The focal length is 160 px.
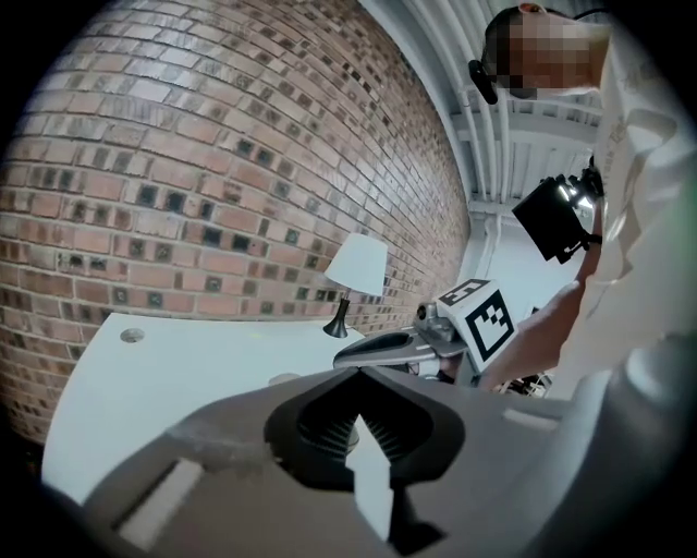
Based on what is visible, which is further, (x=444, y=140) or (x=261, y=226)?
(x=444, y=140)

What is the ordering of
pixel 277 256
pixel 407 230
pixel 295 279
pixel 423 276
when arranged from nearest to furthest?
pixel 277 256 < pixel 295 279 < pixel 407 230 < pixel 423 276

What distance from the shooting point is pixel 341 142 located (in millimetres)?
479

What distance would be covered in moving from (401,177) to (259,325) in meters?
0.929

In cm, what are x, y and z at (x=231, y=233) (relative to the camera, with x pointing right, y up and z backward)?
(-31.3, 12.6, -36.0)

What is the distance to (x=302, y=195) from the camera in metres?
0.461

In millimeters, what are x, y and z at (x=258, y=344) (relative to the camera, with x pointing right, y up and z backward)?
(-241, -161, -373)

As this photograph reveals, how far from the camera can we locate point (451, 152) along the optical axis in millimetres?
1138

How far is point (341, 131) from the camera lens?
0.461 m

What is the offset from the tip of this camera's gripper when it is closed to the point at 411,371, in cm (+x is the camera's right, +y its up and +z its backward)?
(4.8, -3.2, -3.2)

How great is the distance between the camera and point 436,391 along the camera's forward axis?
6.8 centimetres

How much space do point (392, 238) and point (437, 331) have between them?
0.777 m

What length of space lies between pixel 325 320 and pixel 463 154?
2.193 m

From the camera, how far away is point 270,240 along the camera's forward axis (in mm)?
441

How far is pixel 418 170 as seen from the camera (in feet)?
2.810

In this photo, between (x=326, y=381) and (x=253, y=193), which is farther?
(x=253, y=193)

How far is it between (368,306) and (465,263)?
7.748 feet

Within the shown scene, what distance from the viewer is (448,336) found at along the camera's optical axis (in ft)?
0.464

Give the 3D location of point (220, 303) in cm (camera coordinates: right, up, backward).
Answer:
(-36.9, -5.9, -38.6)

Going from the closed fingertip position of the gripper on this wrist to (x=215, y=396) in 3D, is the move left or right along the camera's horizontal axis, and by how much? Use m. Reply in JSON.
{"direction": "left", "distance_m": 0.234}

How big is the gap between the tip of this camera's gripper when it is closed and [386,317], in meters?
1.013

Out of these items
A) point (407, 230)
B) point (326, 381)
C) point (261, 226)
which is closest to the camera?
point (326, 381)

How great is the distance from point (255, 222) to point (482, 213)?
2.778 metres

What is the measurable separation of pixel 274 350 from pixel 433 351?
1.257 ft

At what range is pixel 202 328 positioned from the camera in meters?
0.324

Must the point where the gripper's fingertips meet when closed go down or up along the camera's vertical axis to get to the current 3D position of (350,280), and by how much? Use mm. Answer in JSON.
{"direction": "up", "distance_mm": 59}

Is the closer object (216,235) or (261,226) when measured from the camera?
(216,235)
